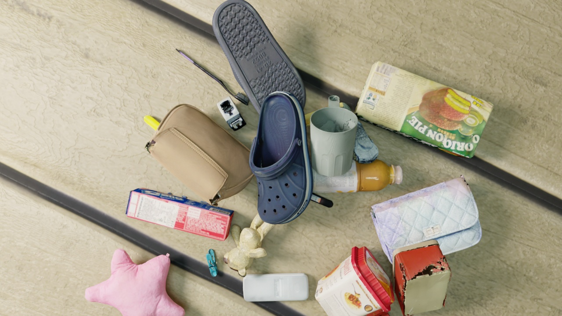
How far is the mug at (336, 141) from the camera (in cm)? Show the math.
Edges: (333, 95), (333, 176)
True size ≈ 15.2 cm
Size in pixels = 176 - 95 = 81 px
Focal length ≈ 400 px
Depth = focal length * true size / size in pixels = 400 * 15.2 / 81 = 75.1 cm
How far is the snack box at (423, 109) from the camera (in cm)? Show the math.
Edges: (363, 87), (482, 132)
True size ≈ 24.9 cm
Size in pixels = sqrt((482 - 363)^2 + (132 - 87)^2) = 127 px
Depth = focal length * true size / size in pixels = 400 * 24.9 / 127 = 78.4 cm
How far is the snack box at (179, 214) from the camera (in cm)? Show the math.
Edges: (128, 199), (230, 226)
True size ≈ 21.4 cm
Size in pixels = sqrt((230 - 128)^2 + (226 - 199)^2) = 106 px
Depth = focal length * true size / size in pixels = 400 * 21.4 / 106 = 80.8 cm
